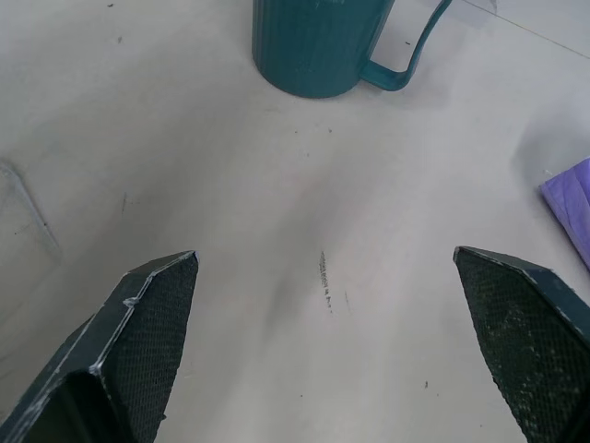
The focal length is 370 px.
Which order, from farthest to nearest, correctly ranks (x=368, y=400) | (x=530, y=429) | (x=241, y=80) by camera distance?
(x=241, y=80) > (x=368, y=400) > (x=530, y=429)

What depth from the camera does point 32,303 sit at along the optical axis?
0.479 feet

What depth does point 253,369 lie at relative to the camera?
0.147m

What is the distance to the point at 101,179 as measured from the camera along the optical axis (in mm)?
175

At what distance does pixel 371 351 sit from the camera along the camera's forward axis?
0.157m

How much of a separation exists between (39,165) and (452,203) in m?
0.212

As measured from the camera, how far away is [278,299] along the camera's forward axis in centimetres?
16.2

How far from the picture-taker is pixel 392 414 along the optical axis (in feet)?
0.481

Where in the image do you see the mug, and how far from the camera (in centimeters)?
(324, 46), 18.4 centimeters

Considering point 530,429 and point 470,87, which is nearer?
point 530,429

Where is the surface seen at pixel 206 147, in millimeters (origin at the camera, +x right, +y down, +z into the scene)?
(-44, -39, 191)

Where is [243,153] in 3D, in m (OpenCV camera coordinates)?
(-0.025, -0.036, 0.193)

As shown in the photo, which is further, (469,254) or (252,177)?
(252,177)

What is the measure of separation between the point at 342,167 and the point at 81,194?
131 mm

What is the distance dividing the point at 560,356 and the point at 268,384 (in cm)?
10.8

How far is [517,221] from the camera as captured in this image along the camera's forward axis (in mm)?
202

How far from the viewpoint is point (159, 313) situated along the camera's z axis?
0.075m

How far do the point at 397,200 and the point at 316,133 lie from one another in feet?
0.193
